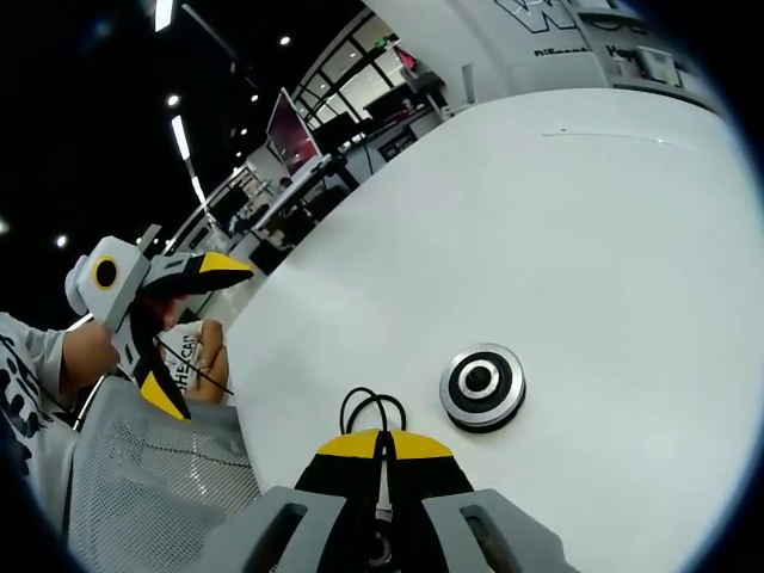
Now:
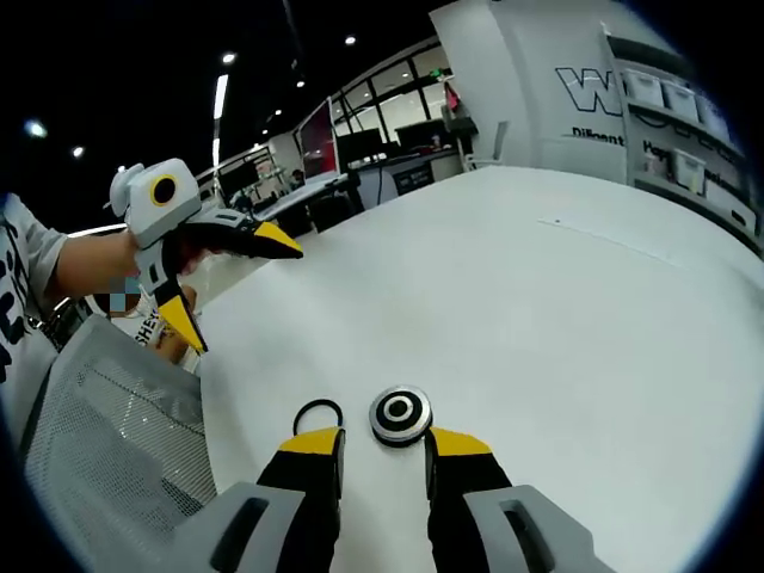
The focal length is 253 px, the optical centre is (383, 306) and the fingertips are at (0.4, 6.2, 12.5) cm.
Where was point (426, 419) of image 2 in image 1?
[520, 383]
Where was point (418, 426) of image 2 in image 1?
[511, 399]
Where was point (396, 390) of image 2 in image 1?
[469, 355]
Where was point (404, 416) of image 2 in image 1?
[489, 387]
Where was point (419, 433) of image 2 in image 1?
[514, 407]
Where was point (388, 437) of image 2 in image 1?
[472, 422]
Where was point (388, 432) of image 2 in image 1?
[471, 416]
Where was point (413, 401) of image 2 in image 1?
[497, 364]
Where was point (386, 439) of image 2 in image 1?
[469, 426]
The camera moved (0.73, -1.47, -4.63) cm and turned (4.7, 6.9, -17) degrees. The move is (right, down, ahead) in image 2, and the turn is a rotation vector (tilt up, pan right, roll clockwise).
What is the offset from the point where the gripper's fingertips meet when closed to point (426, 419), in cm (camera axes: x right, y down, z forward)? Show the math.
In image 1: (520, 383)
Lens distortion: too large to triangulate
Depth by eye ≈ 14.8 cm
Right of the camera ≈ 2.7 cm
Down from the camera ≈ 7.2 cm
From the fingertips = (right, down, depth) - fingertips = (2.7, 7.2, 14.8) - (0.4, 6.2, 12.5) = (2.3, 1.0, 2.3) cm
Between the fingers? no
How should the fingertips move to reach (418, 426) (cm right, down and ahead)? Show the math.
In image 1: (511, 399)
Lens distortion: too large to triangulate
Depth by eye ≈ 14.5 cm
Right of the camera ≈ 2.2 cm
Down from the camera ≈ 7.6 cm
From the fingertips = (right, down, depth) - fingertips = (2.2, 7.6, 14.5) - (0.4, 6.2, 12.5) = (1.8, 1.4, 2.0) cm
Between the fingers? no
